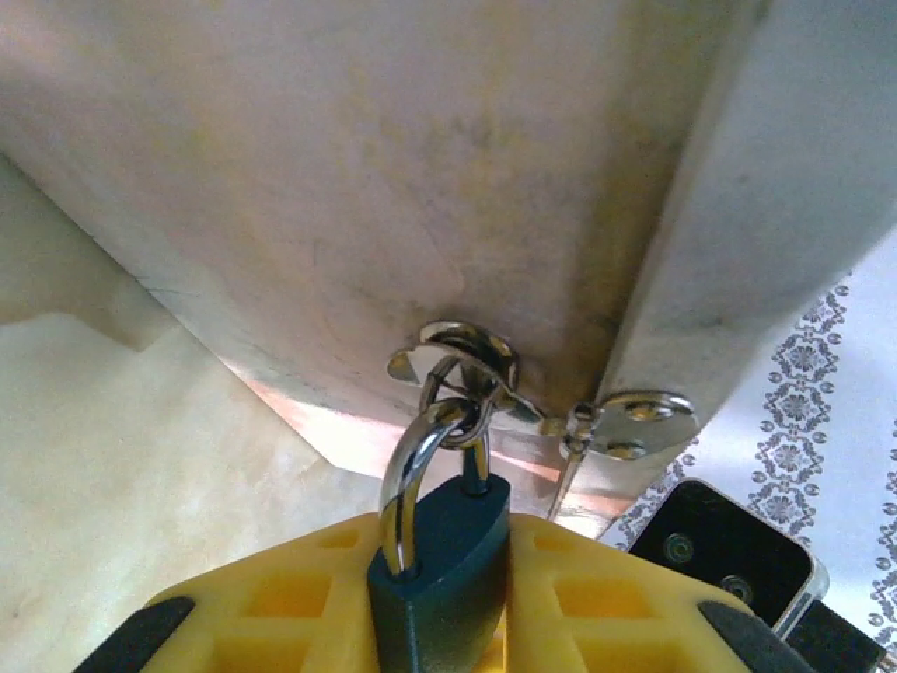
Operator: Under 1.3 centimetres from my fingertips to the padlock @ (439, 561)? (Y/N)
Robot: N
